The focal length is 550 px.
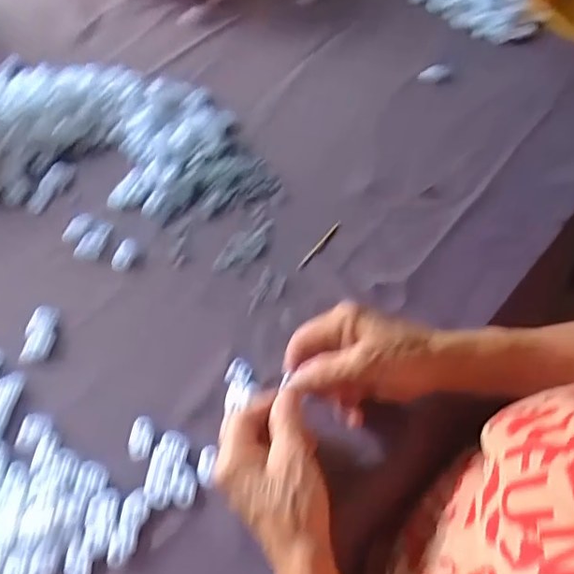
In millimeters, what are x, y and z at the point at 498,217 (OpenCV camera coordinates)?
(205, -67, 526)

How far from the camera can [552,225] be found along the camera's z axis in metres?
0.524

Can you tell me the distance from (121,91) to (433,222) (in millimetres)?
347

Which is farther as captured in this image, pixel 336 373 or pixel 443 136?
pixel 443 136

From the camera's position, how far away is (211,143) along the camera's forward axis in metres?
0.564

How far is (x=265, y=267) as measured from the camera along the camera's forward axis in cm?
50.1

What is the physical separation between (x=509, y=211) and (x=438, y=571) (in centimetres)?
34.3

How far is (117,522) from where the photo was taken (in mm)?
387

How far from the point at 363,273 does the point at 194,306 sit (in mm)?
156

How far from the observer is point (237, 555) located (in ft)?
1.260

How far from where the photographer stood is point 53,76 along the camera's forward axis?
59.1cm

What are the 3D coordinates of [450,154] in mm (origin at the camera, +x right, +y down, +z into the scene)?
(170, -137, 570)

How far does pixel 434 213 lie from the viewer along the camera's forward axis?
530 millimetres

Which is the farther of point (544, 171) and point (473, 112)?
point (473, 112)

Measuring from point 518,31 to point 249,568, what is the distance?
0.656 metres

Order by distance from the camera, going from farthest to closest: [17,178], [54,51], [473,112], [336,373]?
1. [54,51]
2. [473,112]
3. [17,178]
4. [336,373]

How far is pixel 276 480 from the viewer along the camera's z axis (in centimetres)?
34.3

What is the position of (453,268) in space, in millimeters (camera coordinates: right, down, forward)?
(153, -17, 498)

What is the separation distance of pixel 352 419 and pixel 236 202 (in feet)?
0.817

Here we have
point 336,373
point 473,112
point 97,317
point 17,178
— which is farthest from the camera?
point 473,112

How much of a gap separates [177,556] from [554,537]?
10.00 inches

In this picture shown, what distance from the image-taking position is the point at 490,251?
511mm

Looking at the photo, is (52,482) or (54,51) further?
(54,51)
